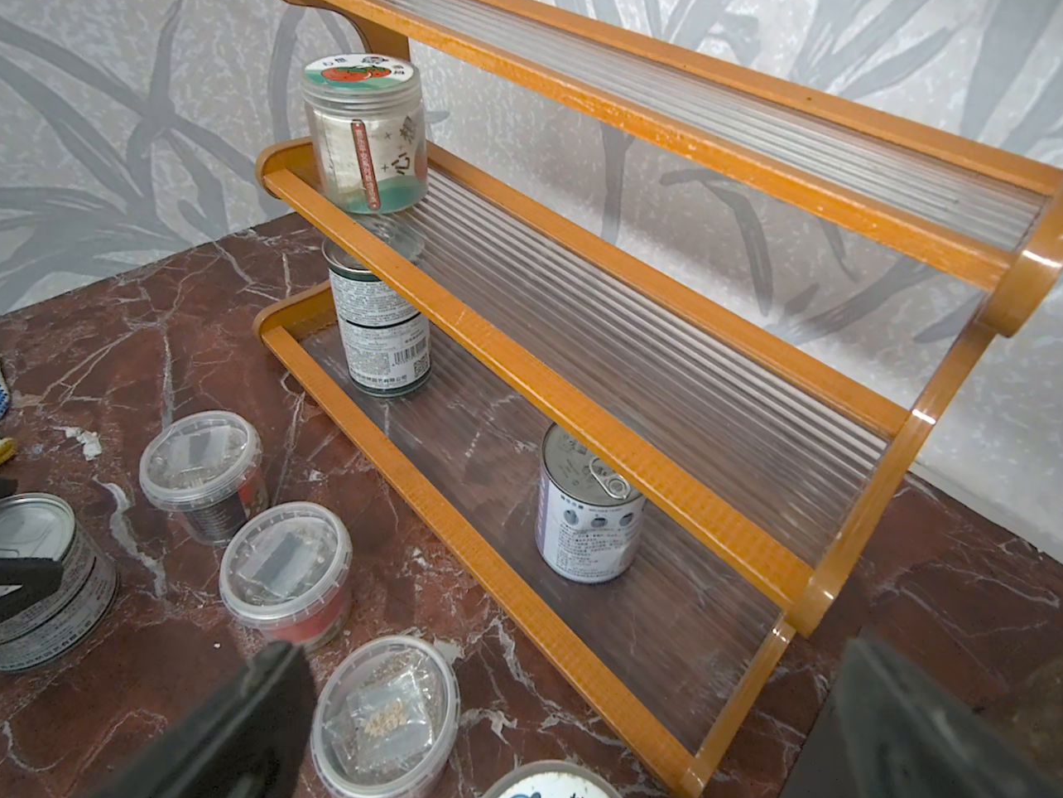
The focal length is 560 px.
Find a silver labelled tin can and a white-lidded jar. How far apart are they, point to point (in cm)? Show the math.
Silver labelled tin can: at (588, 512), depth ~ 33.6 cm
White-lidded jar: at (290, 553), depth ~ 33.5 cm
Gap across the image ~ 18.0 cm
Depth gap = 33.6 - 33.5 = 0.1 cm
Straight-line distance = sqrt(gap across the image**2 + depth gap**2) = sqrt(18.0**2 + 0.1**2) = 18.0 cm
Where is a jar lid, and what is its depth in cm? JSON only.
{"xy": [196, 460], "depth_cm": 37.6}
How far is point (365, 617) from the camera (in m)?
0.371
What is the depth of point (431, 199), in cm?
46.3
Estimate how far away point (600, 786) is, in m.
0.242
